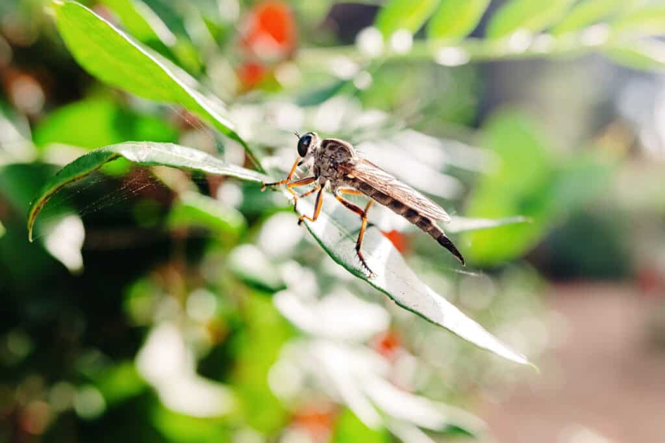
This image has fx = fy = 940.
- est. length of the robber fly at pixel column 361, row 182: 25 mm.
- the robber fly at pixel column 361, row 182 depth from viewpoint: 120 mm.
